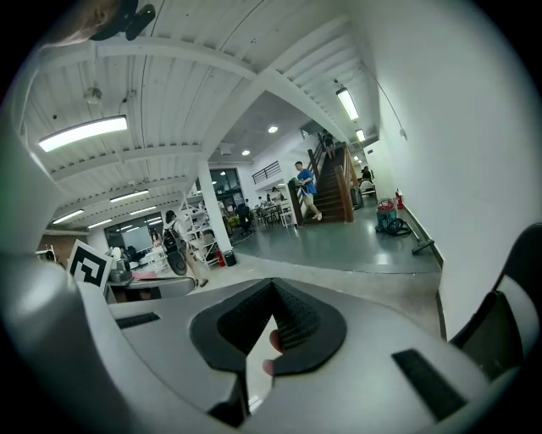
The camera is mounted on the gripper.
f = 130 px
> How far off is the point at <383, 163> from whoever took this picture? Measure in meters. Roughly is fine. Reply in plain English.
Roughly 3.3 metres from the viewpoint.
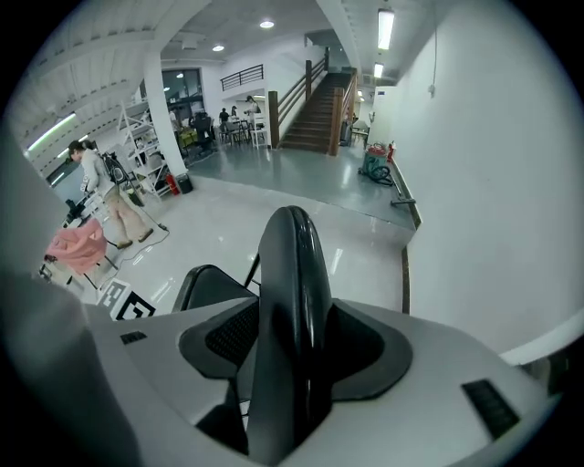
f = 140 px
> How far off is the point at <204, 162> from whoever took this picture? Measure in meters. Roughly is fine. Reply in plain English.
Roughly 2.6 metres from the viewpoint.
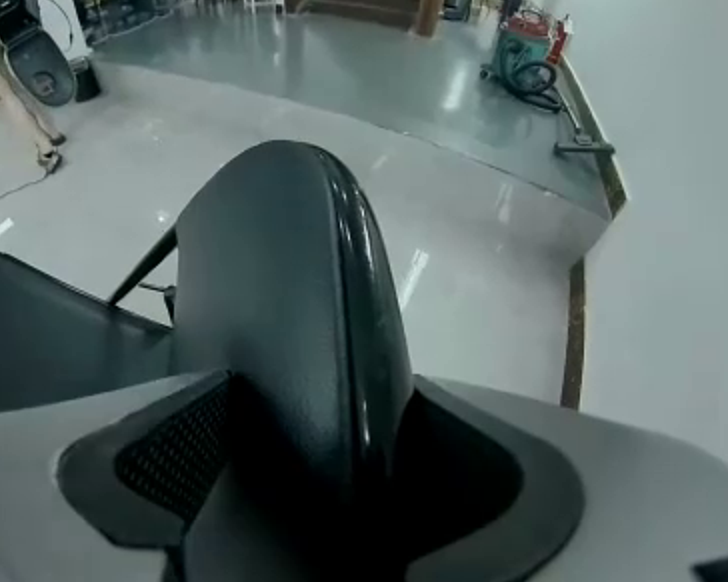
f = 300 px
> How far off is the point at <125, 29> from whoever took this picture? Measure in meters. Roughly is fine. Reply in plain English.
Roughly 1.8 metres from the viewpoint.
